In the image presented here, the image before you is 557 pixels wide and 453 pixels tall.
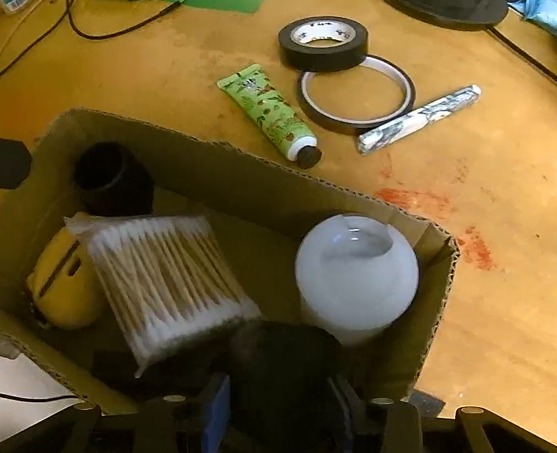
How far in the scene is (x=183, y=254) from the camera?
0.215 metres

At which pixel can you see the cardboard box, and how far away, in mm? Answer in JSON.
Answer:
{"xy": [436, 285], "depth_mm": 170}

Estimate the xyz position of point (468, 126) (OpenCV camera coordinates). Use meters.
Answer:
(0.147, -0.082, 0.293)

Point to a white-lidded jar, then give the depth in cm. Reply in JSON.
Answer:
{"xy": [356, 273], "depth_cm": 17.6}

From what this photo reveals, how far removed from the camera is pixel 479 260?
0.244m

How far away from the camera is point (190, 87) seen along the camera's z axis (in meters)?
0.325

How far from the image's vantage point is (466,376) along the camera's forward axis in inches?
8.40

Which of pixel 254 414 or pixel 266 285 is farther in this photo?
pixel 266 285

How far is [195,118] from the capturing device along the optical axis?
1.014 ft

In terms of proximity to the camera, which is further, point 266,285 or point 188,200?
point 188,200

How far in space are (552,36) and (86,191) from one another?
0.477 metres

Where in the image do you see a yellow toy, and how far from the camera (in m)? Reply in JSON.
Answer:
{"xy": [64, 285], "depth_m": 0.205}

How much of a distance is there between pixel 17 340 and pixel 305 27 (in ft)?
1.030

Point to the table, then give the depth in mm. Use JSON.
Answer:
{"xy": [556, 285], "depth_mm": 233}

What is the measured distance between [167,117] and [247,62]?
0.277 feet

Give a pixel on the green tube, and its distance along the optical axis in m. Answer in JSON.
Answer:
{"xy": [269, 113], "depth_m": 0.280}

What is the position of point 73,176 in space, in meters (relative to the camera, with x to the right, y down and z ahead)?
(-0.123, -0.033, 0.227)

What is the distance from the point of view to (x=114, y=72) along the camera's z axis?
34.7 centimetres

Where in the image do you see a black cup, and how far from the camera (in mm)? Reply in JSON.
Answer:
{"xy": [113, 177], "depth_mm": 245}

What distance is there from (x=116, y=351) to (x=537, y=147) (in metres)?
0.341

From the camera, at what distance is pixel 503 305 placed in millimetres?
230

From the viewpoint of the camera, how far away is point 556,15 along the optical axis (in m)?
0.328
